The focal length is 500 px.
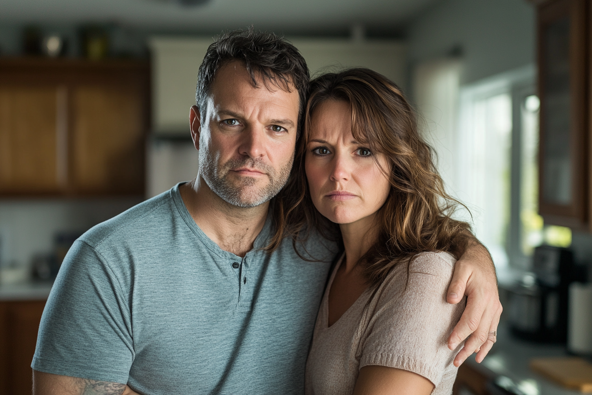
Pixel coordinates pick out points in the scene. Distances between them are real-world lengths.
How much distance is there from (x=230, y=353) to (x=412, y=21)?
361 cm

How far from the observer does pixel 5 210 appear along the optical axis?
14.4 ft

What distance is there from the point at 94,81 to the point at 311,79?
10.6 feet

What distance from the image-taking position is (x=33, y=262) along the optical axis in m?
4.35

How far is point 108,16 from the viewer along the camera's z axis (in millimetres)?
3945

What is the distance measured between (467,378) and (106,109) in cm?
336

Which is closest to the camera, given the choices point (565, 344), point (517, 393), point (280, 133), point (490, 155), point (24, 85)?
point (280, 133)

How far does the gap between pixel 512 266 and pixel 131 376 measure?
8.28ft

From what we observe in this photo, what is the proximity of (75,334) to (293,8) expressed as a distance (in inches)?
127

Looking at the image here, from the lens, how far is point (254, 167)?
122 cm

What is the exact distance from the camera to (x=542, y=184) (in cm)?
224

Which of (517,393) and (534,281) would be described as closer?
(517,393)

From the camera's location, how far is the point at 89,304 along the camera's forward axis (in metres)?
1.10

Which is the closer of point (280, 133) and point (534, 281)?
point (280, 133)

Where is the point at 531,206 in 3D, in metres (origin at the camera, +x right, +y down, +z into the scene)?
(1.38, 0.05, 2.94)

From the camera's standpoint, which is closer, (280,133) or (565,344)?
(280,133)

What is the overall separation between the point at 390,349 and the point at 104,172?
3628 mm

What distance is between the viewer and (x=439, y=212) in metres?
1.35

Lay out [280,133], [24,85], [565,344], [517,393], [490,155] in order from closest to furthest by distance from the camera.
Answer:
[280,133] < [517,393] < [565,344] < [490,155] < [24,85]

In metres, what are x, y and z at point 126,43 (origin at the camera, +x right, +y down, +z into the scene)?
(-1.48, -1.34, 4.37)

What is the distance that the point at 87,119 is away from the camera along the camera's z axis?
4.10m

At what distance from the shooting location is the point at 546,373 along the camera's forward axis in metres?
1.92

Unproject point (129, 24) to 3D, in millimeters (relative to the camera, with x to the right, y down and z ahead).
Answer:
(-1392, -1447, 4191)
